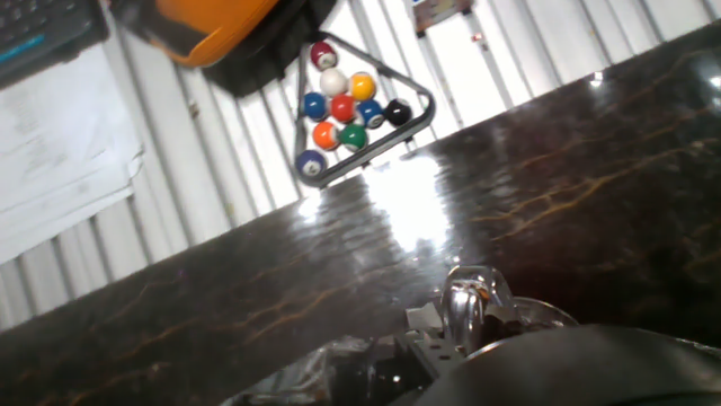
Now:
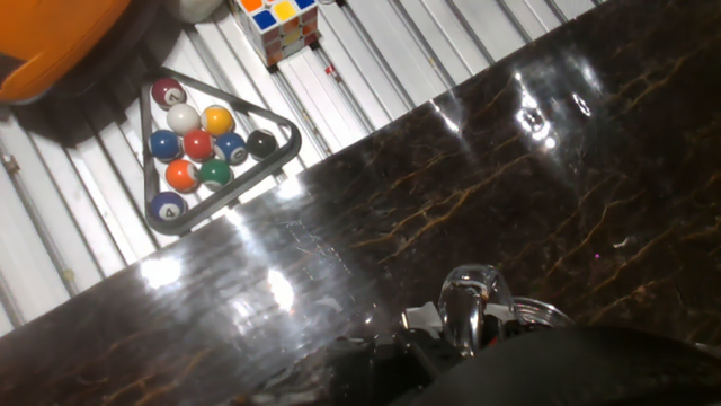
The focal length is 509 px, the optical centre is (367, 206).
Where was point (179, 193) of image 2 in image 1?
[322, 151]
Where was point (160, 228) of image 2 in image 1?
[304, 180]
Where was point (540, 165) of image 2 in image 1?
[692, 161]
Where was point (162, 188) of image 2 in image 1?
[308, 145]
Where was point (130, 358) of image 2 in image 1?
[271, 284]
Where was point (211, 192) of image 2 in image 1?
[348, 153]
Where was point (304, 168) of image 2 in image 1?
[435, 139]
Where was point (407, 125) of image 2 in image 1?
[548, 104]
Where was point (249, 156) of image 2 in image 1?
[385, 122]
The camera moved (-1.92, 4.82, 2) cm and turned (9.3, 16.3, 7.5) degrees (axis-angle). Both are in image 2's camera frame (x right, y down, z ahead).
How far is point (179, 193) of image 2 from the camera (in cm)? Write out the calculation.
Match in image 1: (322, 151)
Lens distortion: small
Corrected for the turn = (322, 151) rotated by (-9.3, -16.3, -7.5) degrees = (167, 250)
Parallax in y = 250 − 193 = 57 px
Pixels from centre = 250 − 206 = 44 px
Depth = (focal length × move down − pixels from centre × move ahead) / parallax = (509 × 4.82 − 44 × 2) / 57 = (2453.38 − 88) / 57 = 2365.38 / 57 = 41.5 cm
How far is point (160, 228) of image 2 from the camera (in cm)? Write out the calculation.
Match in image 1: (304, 180)
Lens distortion: small
Corrected for the turn = (304, 180) rotated by (-9.3, -16.3, -7.5) degrees = (149, 284)
Parallax in y = 284 − 228 = 56 px
Pixels from centre = 284 − 206 = 78 px
Depth = (focal length × move down − pixels from centre × move ahead) / parallax = (509 × 4.82 − 78 × 2) / 56 = (2453.38 − 156) / 56 = 2297.38 / 56 = 41.0 cm
